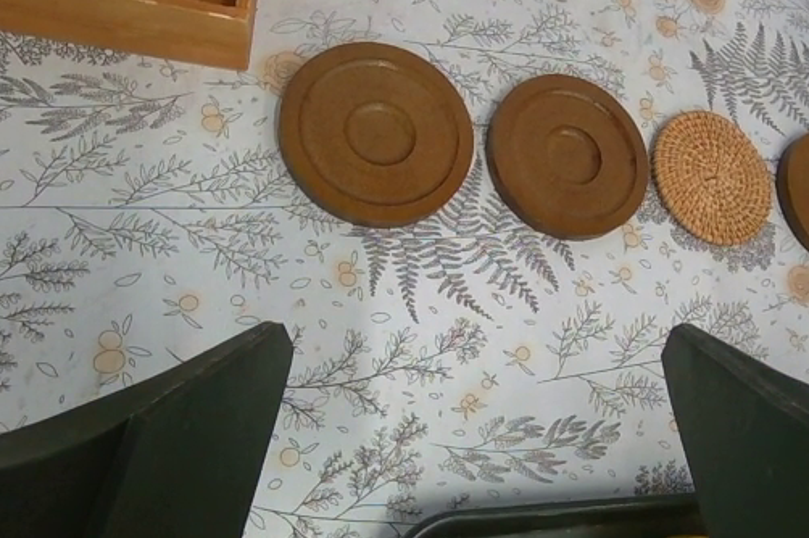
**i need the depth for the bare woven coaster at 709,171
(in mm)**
433

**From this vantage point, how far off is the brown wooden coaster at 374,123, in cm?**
35.5

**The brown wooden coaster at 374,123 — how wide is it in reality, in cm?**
10.8

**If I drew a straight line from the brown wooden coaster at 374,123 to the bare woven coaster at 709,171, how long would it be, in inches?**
9.1

